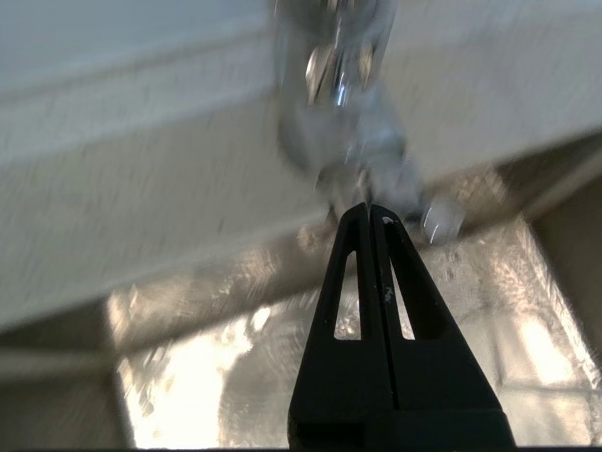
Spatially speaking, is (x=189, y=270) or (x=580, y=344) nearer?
(x=189, y=270)

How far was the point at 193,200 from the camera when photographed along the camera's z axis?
9.12 inches

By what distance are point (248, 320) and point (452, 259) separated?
0.218 metres

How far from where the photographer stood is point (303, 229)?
0.231 m

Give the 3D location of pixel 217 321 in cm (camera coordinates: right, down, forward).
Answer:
(-7.7, 8.8, 38.3)

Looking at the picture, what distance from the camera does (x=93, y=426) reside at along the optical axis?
0.353 m

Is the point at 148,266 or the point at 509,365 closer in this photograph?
the point at 148,266

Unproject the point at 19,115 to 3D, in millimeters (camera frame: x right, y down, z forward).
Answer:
(-139, -55, 215)

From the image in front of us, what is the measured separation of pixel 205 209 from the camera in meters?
0.230

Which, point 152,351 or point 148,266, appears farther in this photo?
point 152,351

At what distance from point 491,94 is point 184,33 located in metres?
0.181

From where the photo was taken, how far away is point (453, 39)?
253 mm

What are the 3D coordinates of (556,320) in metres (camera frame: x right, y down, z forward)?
(0.256, 0.095, 0.384)

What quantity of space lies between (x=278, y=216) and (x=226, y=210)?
1.13 inches

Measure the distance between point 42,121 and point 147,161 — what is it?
0.052 metres

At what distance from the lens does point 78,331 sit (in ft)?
0.872

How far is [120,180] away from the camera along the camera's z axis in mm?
234

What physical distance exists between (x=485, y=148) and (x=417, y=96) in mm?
52

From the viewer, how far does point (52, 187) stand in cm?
23.3

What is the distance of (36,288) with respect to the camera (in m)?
0.221

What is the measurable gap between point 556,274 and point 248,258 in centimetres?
32.2
